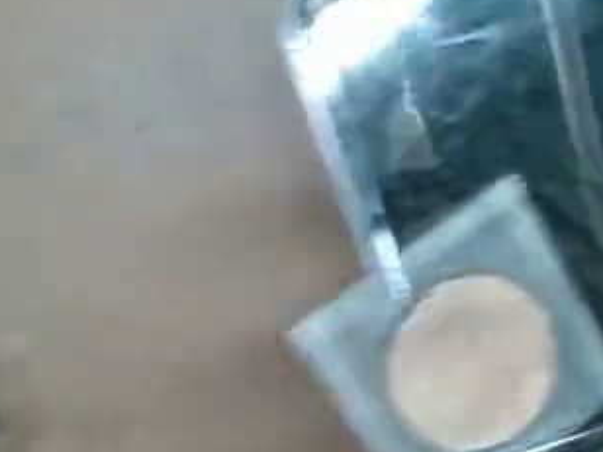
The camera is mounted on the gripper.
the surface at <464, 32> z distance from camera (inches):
13.2
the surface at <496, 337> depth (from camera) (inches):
13.5
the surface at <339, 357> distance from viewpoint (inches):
13.3
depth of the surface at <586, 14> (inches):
13.0
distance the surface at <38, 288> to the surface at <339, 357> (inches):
5.8
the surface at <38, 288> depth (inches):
14.6
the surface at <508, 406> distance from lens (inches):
13.6
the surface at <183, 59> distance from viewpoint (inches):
13.7
